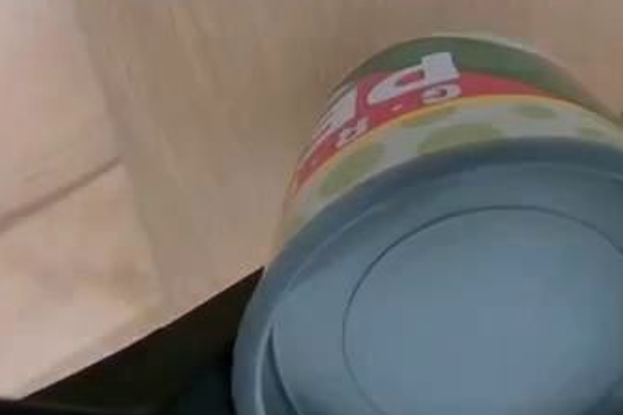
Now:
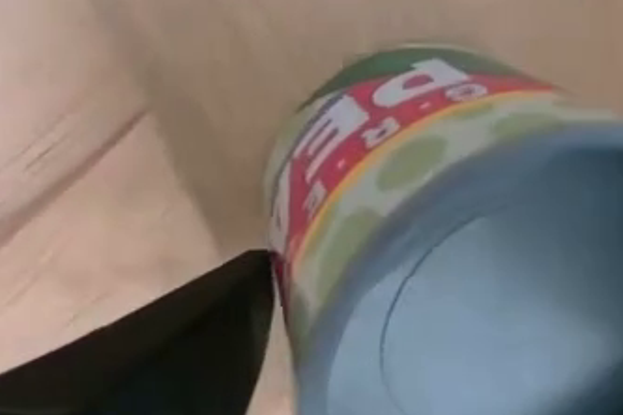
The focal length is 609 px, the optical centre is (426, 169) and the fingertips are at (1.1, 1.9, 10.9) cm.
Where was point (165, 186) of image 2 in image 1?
[129, 217]
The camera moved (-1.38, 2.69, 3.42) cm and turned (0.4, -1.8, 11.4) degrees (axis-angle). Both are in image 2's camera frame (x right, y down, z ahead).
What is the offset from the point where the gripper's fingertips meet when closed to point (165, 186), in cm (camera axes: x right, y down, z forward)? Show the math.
Match in image 1: (129, 217)
Lens distortion: small
Without the rotation = (129, 217) rotated by (-0.4, 1.8, -11.4) degrees = (167, 276)
Disparity in y = 276 - 186 = 90 px
Pixels from centre = 276 - 169 = 107 px
Depth = (focal length * move down - pixels from centre * move ahead) / disparity = (609 * 2.69 - 107 * 3.42) / 90 = (1638.21 - 365.94) / 90 = 1272.27 / 90 = 14.1 cm
Right of the camera = (x - centre x) * depth / focal length = (165 - 426) * 14.1 / 609 = -6.0 cm
Down from the camera = (y - centre y) * depth / focal length = (186 - 169) * 14.1 / 609 = 0.4 cm
Offset = (right, down, depth) - fingertips = (-6.0, 0.4, 14.1) - (1.1, 1.9, 10.9) = (-7.1, -1.5, 3.2) cm
Between the fingers? no
